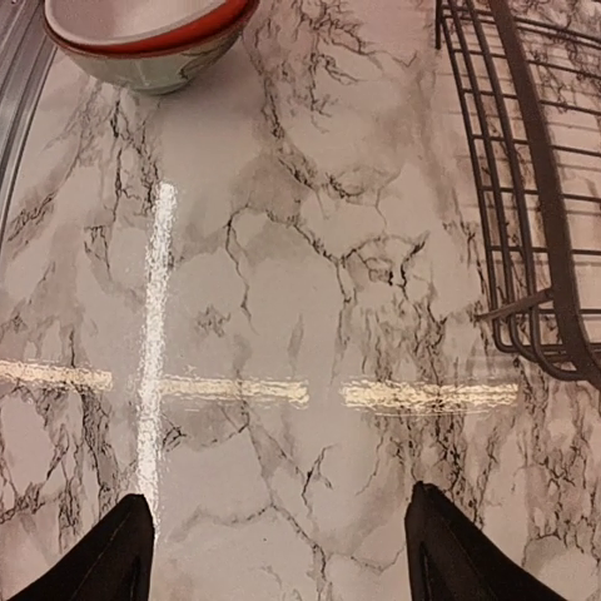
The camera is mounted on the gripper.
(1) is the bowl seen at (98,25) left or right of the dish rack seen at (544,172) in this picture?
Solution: Left
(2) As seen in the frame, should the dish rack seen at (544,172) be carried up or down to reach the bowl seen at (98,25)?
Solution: Up
